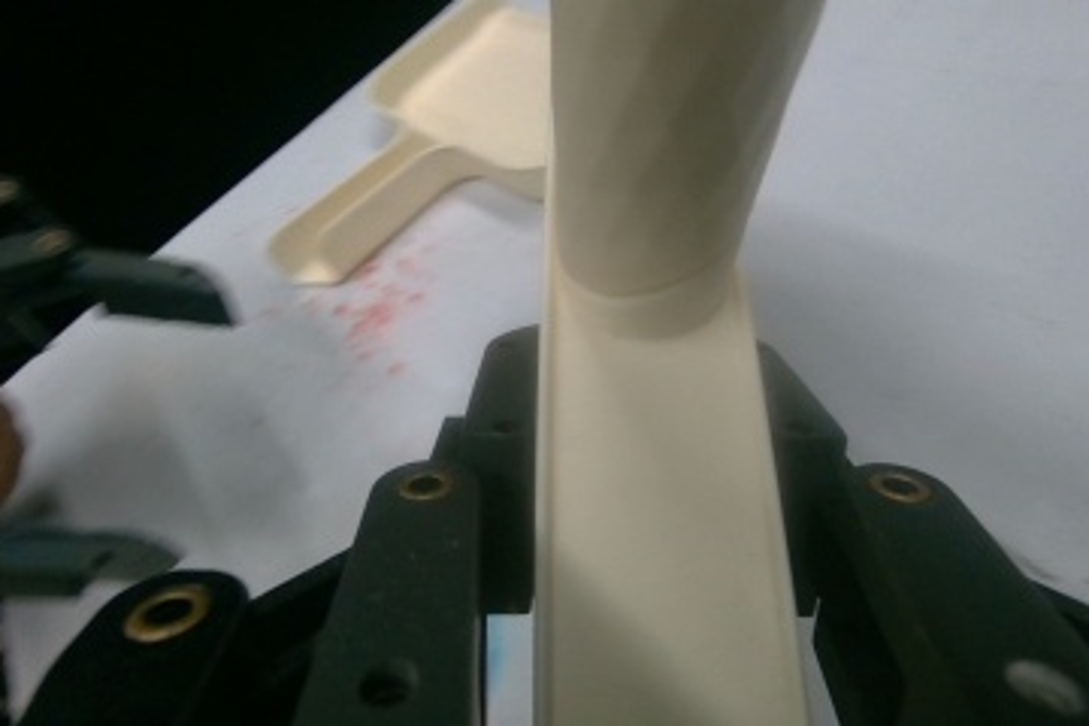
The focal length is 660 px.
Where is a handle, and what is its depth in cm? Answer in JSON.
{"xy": [370, 207], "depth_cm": 26.1}
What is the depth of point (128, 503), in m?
0.239
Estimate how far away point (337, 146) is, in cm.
34.5
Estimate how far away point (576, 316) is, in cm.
9.2
